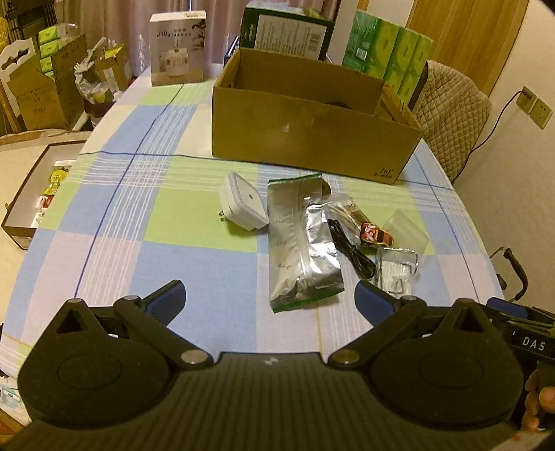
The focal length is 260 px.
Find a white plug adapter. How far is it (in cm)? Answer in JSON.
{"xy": [243, 203], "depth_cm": 29.8}
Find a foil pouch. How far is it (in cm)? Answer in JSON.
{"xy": [301, 243], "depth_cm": 29.2}
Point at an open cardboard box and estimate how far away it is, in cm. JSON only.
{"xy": [312, 135], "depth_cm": 37.6}
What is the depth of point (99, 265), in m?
0.270
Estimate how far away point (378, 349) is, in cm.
6.2
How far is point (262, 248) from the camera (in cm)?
32.8
